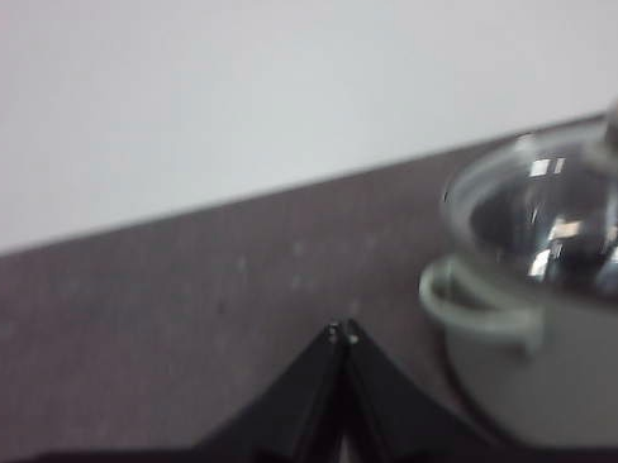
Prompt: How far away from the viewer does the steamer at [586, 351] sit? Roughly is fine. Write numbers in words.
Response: twenty-seven centimetres

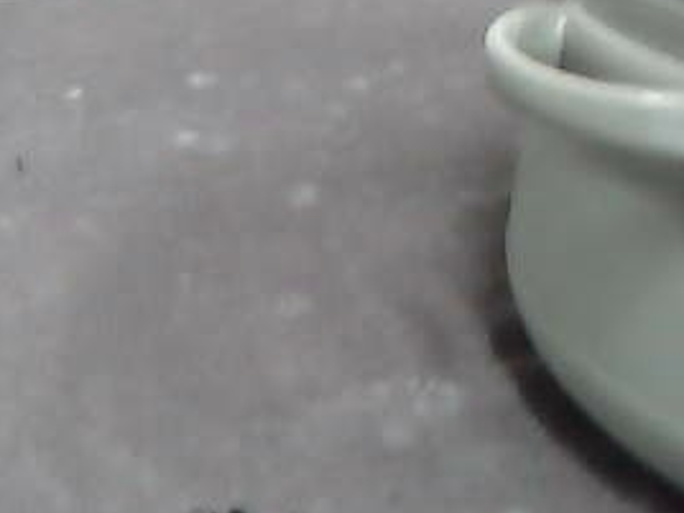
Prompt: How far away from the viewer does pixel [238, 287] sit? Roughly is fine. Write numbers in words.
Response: forty-two centimetres

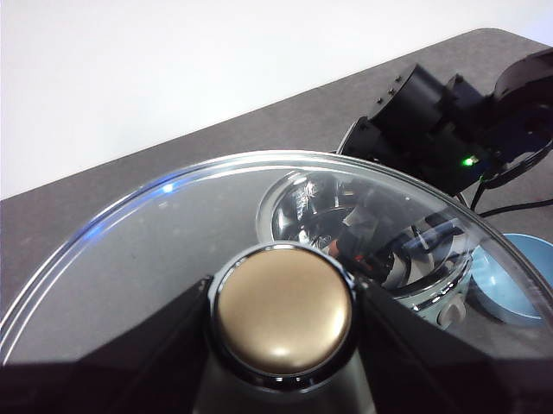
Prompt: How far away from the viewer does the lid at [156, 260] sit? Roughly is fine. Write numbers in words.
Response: nineteen centimetres

